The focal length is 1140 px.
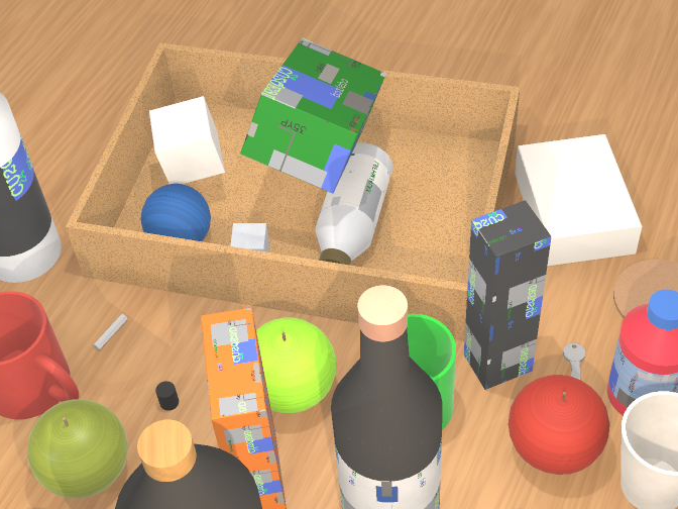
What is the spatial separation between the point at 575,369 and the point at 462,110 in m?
0.304

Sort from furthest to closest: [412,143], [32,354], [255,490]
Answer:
1. [412,143]
2. [32,354]
3. [255,490]

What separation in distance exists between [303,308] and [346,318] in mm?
41

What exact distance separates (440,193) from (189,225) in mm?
256

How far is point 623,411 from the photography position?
96.7cm

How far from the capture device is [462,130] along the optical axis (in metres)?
1.180

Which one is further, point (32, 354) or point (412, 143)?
point (412, 143)

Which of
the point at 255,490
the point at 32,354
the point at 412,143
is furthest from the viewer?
the point at 412,143

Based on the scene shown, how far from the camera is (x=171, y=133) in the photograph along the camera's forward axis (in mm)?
1070

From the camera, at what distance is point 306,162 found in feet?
3.281

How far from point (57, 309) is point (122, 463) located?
210 millimetres

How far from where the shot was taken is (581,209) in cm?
106.4

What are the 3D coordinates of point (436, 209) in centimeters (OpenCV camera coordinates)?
(9.6, -4.4, 112.6)

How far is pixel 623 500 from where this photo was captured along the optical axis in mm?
922

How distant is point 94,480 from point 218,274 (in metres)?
0.227

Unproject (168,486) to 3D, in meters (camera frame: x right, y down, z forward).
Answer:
(-0.094, 0.128, 0.627)

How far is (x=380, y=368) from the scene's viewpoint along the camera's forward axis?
711mm

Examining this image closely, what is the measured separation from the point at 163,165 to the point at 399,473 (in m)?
0.437

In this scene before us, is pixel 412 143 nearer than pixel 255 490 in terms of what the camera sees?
No

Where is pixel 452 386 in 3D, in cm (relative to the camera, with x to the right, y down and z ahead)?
(9.4, 10.9, 93.9)

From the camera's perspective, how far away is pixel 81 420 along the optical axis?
0.910 metres

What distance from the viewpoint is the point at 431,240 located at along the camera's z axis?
1101mm
